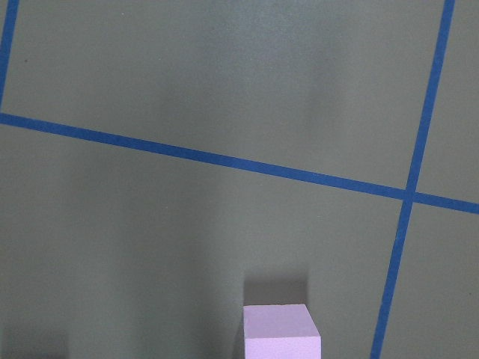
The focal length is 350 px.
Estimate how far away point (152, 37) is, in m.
0.32
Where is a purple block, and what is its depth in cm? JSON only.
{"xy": [280, 332], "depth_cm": 28.5}
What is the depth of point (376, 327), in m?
0.34
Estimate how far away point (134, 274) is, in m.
0.33
